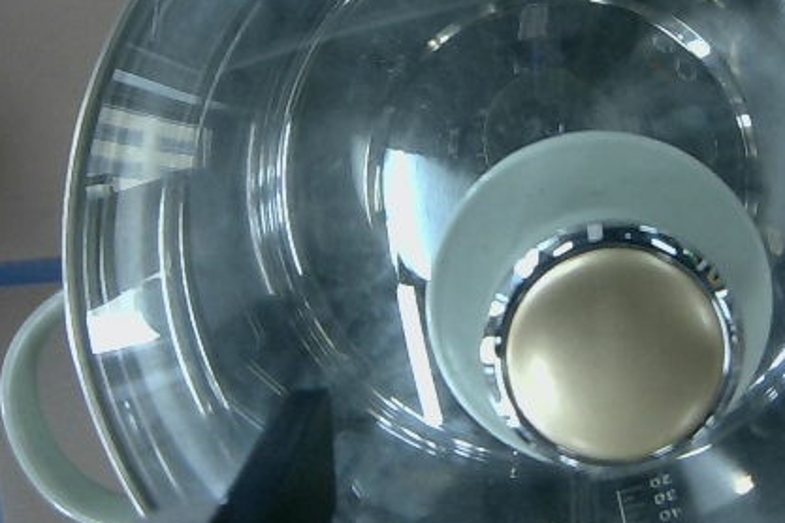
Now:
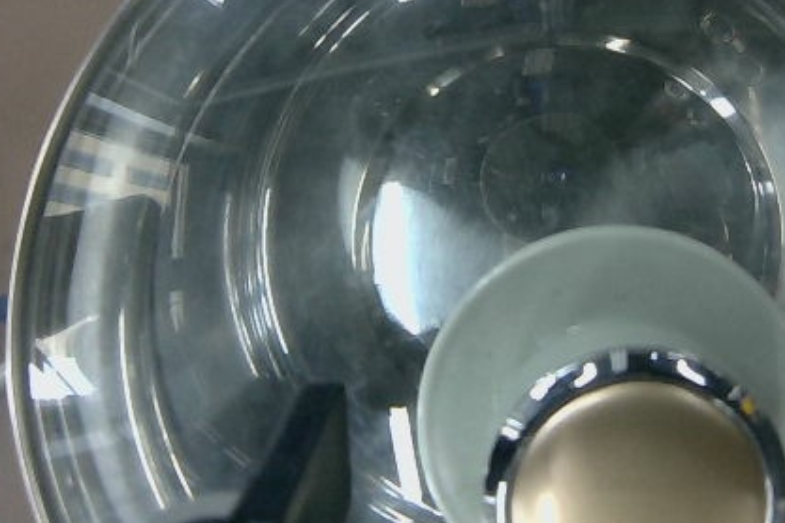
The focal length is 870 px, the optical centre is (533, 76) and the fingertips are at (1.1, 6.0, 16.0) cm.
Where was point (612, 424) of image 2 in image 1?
[589, 283]
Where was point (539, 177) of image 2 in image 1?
[534, 121]
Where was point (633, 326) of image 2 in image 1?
[607, 216]
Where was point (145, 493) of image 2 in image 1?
[199, 424]
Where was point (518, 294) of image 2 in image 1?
[507, 192]
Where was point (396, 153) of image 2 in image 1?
[401, 105]
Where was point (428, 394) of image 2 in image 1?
[435, 289]
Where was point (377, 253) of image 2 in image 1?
[388, 198]
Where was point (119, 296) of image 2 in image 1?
[159, 255]
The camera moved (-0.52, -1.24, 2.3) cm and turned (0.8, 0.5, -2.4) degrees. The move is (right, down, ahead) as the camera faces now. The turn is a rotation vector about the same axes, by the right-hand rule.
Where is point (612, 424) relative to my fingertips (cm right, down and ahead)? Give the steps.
In image 1: (589, 283)
Lens distortion: small
Without the rotation = (589, 283) rotated by (-0.8, -0.5, 2.4) degrees = (573, 298)
Parallax in y = 298 − 424 = -126 px
Pixels from centre = 298 − 76 = 222 px
Depth = (focal length × move down − pixels from centre × move ahead) ÷ parallax = (870 × (-1.24) − 222 × 2.3) ÷ (-126) = (-1078.8 − 510.6) ÷ (-126) = -1589.4 ÷ (-126) = 12.6 cm
Right of the camera = (x − centre x) × depth ÷ focal length = (612 − 533) × 12.6 ÷ 870 = 1.1 cm
Down from the camera = (y − centre y) × depth ÷ focal length = (424 − 76) × 12.6 ÷ 870 = 5.0 cm
From the fingertips = (right, down, depth) − fingertips = (1.1, 5.0, 12.6) − (1.1, 6.0, 16.0) = (0.0, -1.0, -3.4) cm
Between the fingers? maybe
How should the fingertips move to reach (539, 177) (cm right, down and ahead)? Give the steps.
In image 1: (534, 121)
Lens distortion: small
Without the rotation = (534, 121) rotated by (-0.8, -0.5, 2.4) degrees = (524, 133)
Parallax in y = 133 − 177 = -44 px
Pixels from centre = 133 − 76 = 57 px
Depth = (focal length × move down − pixels from centre × move ahead) ÷ parallax = (870 × (-1.24) − 57 × 2.3) ÷ (-44) = (-1078.8 − 131.1) ÷ (-44) = -1209.9 ÷ (-44) = 27.5 cm
Right of the camera = (x − centre x) × depth ÷ focal length = (539 − 533) × 27.5 ÷ 870 = 0.2 cm
Down from the camera = (y − centre y) × depth ÷ focal length = (177 − 76) × 27.5 ÷ 870 = 3.2 cm
From the fingertips = (right, down, depth) − fingertips = (0.2, 3.2, 27.5) − (1.1, 6.0, 16.0) = (-0.9, -2.8, 11.5) cm
Between the fingers? no
